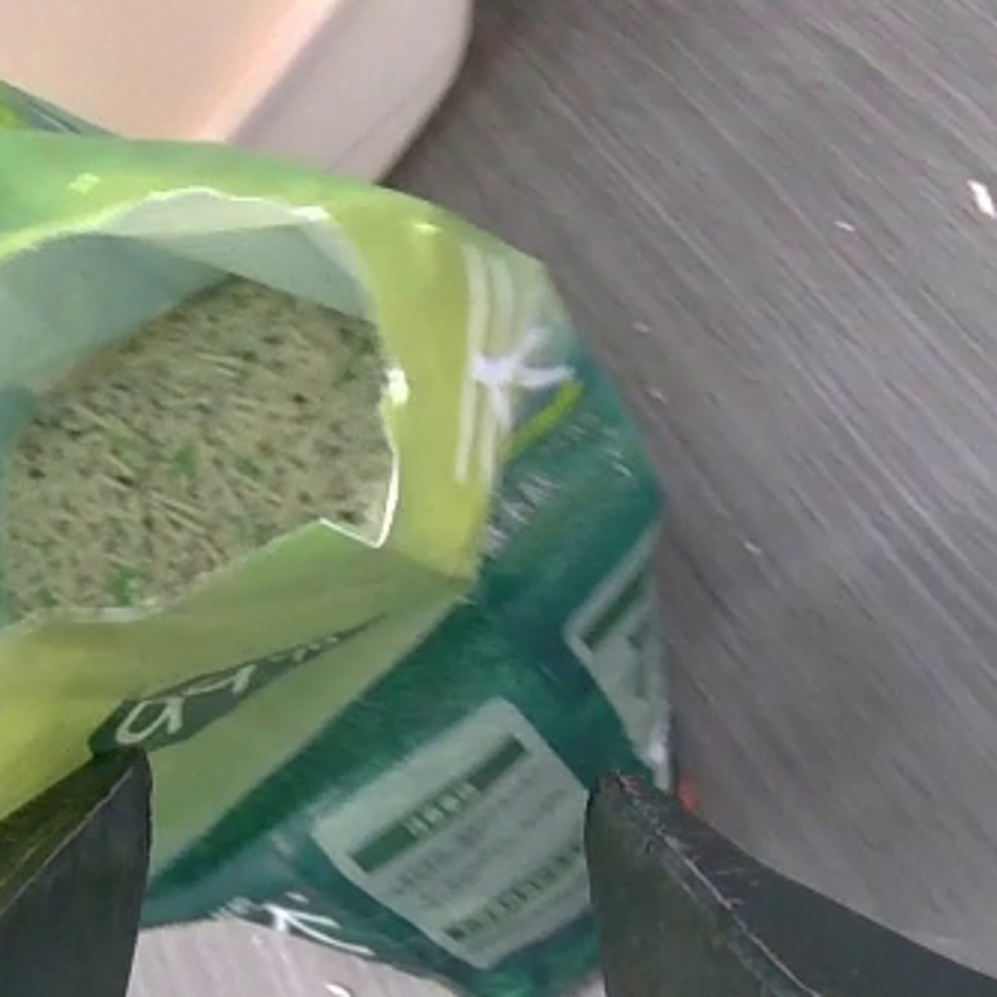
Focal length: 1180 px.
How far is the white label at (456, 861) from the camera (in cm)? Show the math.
Actual size ≈ 4.3 cm
Endpoints: (390, 909), (572, 778)
Size in pixels = √((572 - 390)² + (909 - 778)²) = 224 px
Depth = focal length × actual size / size in pixels = 1180 × 4.3 / 224 = 22.7 cm
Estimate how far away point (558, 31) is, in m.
0.369
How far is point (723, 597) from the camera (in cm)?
29.7
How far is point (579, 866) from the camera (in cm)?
23.9
